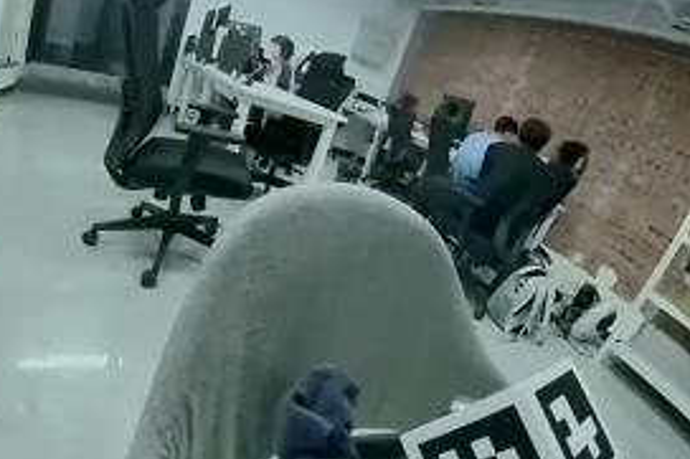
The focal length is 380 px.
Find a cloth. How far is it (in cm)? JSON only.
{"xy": [320, 414], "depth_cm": 26.5}
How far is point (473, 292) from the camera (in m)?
2.45
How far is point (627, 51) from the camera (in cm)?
258.8
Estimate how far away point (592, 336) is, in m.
2.47
